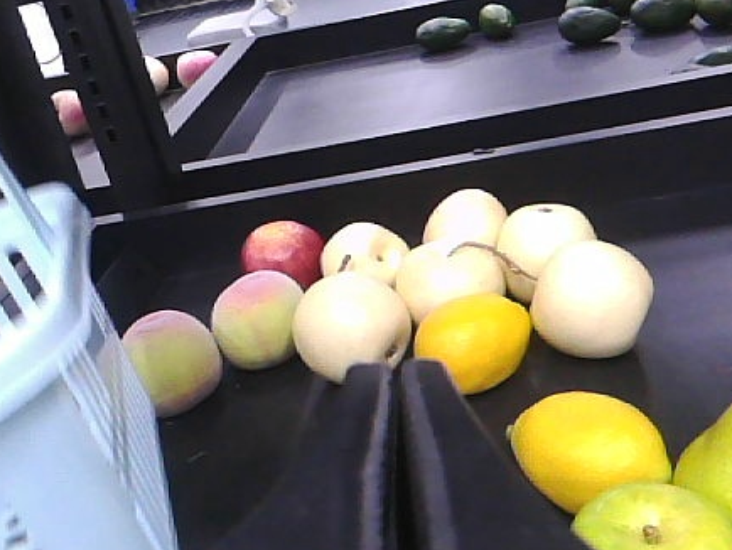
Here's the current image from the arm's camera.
depth of pixel <301, 466>: 8.9 cm
camera-to-pixel <715, 402> distance: 52.1 cm
farther of pixel <161, 262> and pixel <513, 419>: pixel <161, 262>
pixel <301, 466> → pixel <633, 235> length: 69.2 cm
pixel <619, 210> range from camera: 78.2 cm
estimated depth of pixel <633, 235>: 73.5 cm
